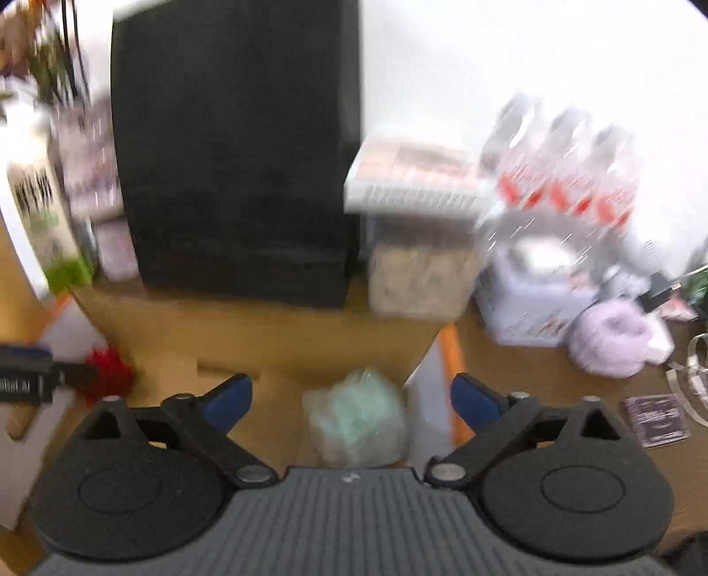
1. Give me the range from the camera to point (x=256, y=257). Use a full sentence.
The depth at point (x=256, y=257) is 0.304 meters.
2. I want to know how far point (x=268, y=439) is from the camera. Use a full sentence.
The distance between the camera and point (x=268, y=439) comes out to 0.207 meters.
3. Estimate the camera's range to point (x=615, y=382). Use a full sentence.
In camera coordinates, point (x=615, y=382) has a depth of 0.238 meters.
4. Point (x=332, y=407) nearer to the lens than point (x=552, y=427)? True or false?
False.
